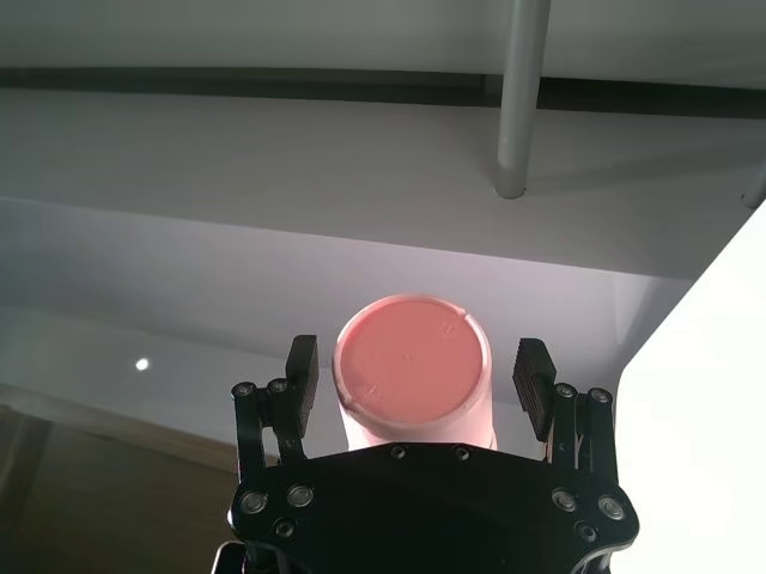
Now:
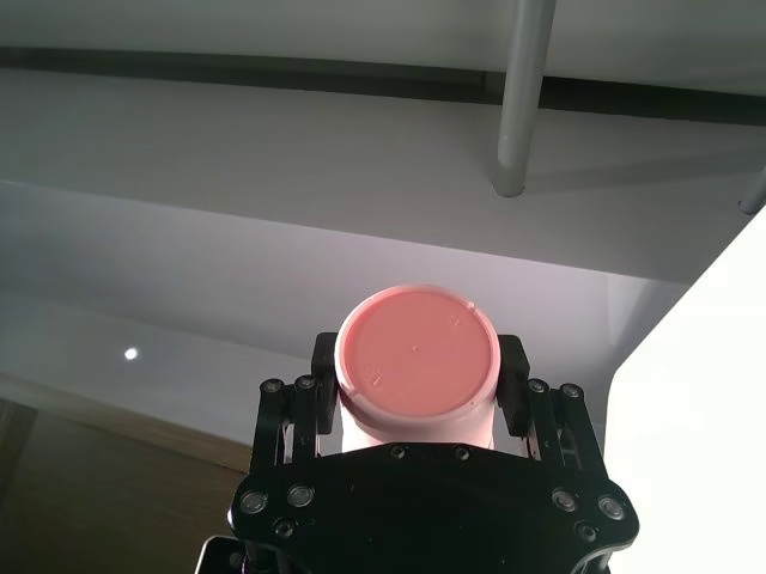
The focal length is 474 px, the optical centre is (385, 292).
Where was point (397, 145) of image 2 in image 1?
[398, 150]
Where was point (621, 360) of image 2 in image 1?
[628, 359]
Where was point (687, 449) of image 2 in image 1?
[695, 447]
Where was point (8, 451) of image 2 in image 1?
[24, 463]
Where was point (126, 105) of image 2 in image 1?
[130, 120]
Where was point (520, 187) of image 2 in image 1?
[521, 188]
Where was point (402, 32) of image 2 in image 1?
[400, 39]
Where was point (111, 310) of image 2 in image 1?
[121, 321]
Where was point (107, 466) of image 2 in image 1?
[120, 477]
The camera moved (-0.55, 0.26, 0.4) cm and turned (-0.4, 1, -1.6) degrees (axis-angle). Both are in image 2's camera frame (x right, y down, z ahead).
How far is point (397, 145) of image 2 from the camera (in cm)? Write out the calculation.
Same point in image 1: (398, 150)
Lens distortion: small
Corrected for the turn = (398, 150) rotated by (0.4, -1, 1.6) degrees = (394, 147)
Parallax in x = 394 - 397 = -3 px, too small to triangulate
Estimated depth ≈ 85.5 cm
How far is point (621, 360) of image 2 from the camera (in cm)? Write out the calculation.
Same point in image 1: (628, 359)
Lens distortion: small
Corrected for the turn = (628, 359) rotated by (0.4, -1, 1.6) degrees = (616, 362)
Parallax in x = 616 - 621 = -5 px, too small to triangulate
Estimated depth ≈ 80.9 cm
